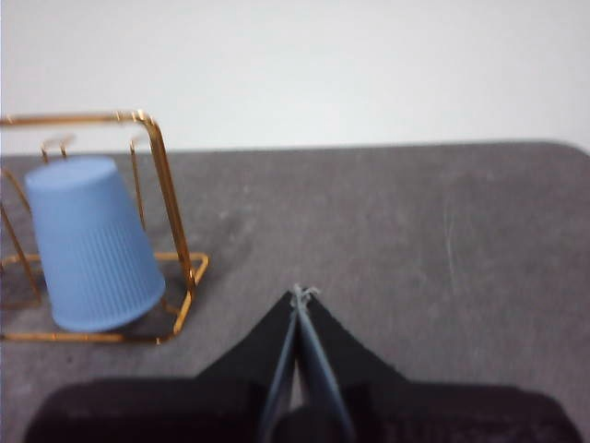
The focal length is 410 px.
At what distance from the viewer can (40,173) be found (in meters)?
0.279

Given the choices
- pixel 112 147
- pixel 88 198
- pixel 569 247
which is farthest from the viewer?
pixel 112 147

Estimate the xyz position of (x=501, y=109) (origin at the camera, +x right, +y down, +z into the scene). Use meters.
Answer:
(0.344, -0.191, 0.721)

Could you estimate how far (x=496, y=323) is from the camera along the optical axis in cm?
34.1

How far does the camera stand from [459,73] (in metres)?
0.698

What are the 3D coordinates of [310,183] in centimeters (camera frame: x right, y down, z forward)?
(1.2, -5.5, 61.3)

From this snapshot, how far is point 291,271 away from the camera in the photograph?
0.417 meters

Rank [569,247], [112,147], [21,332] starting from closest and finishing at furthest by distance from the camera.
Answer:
[21,332] < [569,247] < [112,147]

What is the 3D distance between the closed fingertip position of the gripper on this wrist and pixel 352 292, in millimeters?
269

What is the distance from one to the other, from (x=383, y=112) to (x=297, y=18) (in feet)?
0.690

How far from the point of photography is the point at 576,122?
72.3 cm

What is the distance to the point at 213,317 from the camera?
36.4 centimetres

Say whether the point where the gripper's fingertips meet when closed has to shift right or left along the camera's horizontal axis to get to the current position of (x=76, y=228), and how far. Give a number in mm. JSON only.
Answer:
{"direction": "left", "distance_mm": 147}

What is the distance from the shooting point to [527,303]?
36.1 centimetres

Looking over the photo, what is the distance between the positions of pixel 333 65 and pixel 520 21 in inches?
11.77

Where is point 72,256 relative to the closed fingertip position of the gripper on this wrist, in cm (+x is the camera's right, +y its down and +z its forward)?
(-15.3, -0.6, 15.2)

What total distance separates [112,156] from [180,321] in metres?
0.518

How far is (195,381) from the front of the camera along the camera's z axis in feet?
0.188

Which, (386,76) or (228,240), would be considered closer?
(228,240)

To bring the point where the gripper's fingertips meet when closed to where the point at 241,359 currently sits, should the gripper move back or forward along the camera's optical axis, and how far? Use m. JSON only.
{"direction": "back", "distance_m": 0.037}

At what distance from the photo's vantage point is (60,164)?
0.962 feet

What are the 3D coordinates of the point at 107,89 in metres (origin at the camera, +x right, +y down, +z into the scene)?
(-0.343, -0.229, 0.736)

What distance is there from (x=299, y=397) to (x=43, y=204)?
20.9 centimetres

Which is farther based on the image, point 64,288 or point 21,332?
point 21,332

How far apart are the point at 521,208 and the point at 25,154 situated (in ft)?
2.792

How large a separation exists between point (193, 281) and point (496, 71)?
602mm
